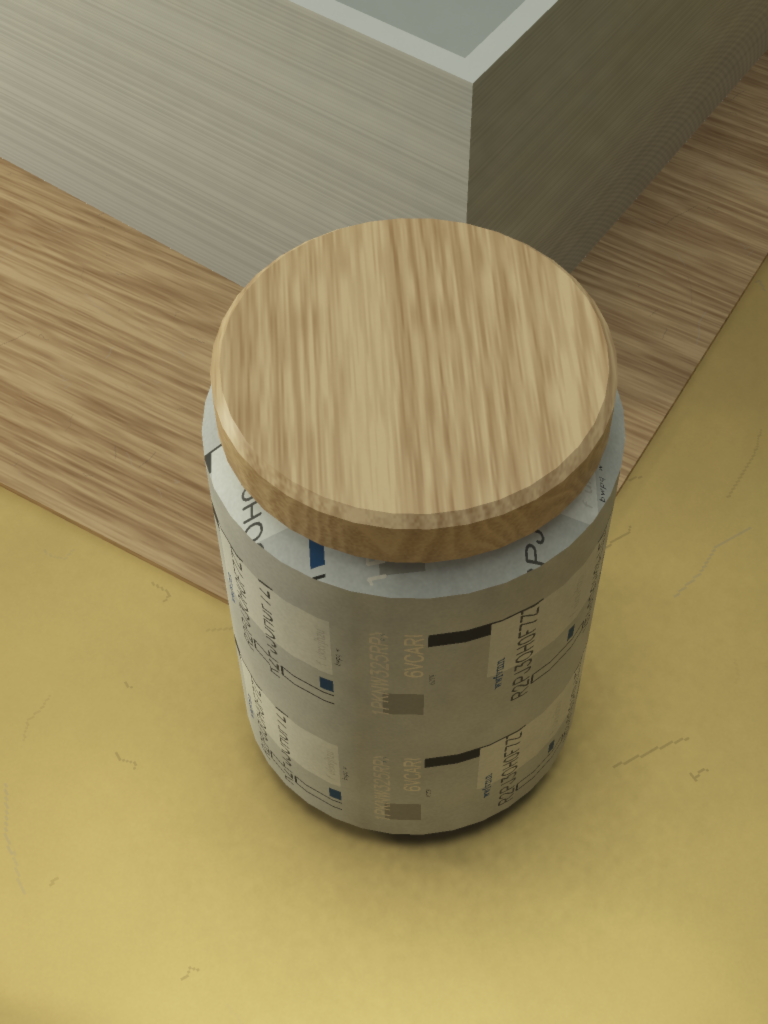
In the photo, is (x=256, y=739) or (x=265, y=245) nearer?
(x=256, y=739)

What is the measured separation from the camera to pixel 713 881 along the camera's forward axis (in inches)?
15.22

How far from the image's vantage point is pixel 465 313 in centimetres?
31.1

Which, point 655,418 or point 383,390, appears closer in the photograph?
point 383,390

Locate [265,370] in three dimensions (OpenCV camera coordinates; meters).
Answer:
(-0.023, -0.027, 0.303)

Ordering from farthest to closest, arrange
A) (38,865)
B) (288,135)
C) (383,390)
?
(288,135) → (38,865) → (383,390)

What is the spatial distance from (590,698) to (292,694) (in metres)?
0.103

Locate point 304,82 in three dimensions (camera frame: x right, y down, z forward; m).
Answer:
(-0.021, -0.113, 0.412)

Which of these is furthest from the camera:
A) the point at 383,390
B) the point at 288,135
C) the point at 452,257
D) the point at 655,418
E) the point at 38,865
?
the point at 655,418

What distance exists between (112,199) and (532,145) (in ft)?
0.511

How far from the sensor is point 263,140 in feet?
1.444

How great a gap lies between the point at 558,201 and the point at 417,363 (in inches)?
6.92

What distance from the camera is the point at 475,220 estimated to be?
16.39 inches

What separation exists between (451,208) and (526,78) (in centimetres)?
3.8

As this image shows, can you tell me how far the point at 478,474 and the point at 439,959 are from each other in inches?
5.67

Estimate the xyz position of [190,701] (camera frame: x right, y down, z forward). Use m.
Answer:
(-0.052, 0.050, 0.417)

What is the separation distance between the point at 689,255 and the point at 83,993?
0.964ft

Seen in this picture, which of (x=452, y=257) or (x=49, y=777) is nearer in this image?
(x=452, y=257)

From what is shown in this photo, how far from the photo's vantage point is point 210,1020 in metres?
0.368

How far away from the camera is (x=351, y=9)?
15.40 inches

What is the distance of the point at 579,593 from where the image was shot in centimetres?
32.7

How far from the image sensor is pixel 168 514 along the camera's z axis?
0.449 m

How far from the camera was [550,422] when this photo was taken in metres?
0.295
